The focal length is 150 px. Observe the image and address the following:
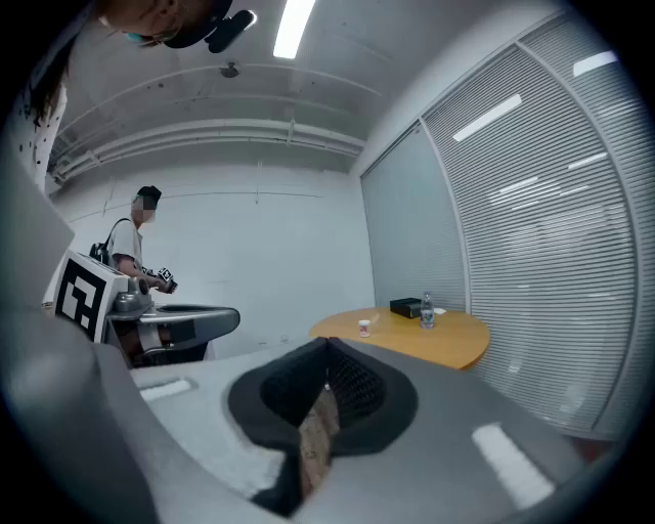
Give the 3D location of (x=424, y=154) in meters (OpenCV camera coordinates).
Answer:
(0.862, -0.958, 1.094)

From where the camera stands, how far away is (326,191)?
2171mm

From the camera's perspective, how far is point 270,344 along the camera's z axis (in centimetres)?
163.0

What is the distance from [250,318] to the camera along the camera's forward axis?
1.598 metres

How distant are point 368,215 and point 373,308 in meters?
1.223

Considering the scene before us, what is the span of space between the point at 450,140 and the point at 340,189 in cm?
162.9

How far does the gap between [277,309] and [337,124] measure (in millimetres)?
2888

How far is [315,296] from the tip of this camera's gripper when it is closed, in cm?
183.3

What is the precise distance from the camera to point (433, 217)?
1.116m

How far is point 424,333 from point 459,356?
0.888 ft

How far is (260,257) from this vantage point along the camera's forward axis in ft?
5.697

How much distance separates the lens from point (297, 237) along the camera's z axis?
6.299 ft

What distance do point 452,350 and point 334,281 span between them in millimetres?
1611

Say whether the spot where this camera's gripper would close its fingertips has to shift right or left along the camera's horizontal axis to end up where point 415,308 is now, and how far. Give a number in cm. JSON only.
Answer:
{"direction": "right", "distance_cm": 57.4}

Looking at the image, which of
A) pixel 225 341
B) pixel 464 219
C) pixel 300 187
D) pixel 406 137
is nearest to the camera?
pixel 464 219

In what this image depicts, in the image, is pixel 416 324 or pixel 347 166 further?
pixel 347 166

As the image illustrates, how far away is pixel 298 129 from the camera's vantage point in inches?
59.15

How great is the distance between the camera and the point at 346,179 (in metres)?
2.336

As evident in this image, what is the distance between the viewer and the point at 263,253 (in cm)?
175.4

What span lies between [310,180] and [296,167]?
30.7cm

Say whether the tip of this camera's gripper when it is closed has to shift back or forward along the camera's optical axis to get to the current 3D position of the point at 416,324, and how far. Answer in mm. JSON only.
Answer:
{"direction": "forward", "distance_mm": 679}

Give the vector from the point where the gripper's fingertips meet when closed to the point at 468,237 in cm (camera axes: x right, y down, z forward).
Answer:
(98.6, -20.8, 75.0)

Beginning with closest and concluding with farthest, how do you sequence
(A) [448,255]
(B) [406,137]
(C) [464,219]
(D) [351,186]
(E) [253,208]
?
(C) [464,219] < (A) [448,255] < (B) [406,137] < (E) [253,208] < (D) [351,186]

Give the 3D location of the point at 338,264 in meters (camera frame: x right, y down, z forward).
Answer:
(0.128, 0.061, 2.050)

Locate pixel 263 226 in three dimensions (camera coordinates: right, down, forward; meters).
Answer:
(-0.805, -0.413, 1.796)

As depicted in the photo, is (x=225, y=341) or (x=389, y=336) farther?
(x=225, y=341)

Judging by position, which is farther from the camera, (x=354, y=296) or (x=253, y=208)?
(x=354, y=296)
